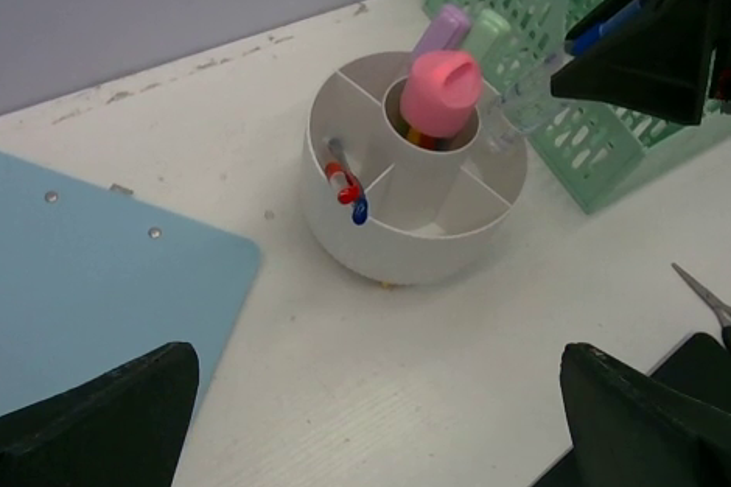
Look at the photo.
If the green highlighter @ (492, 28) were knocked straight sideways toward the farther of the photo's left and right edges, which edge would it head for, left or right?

left

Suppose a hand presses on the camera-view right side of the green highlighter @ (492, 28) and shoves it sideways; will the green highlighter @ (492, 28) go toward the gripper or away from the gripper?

toward the gripper

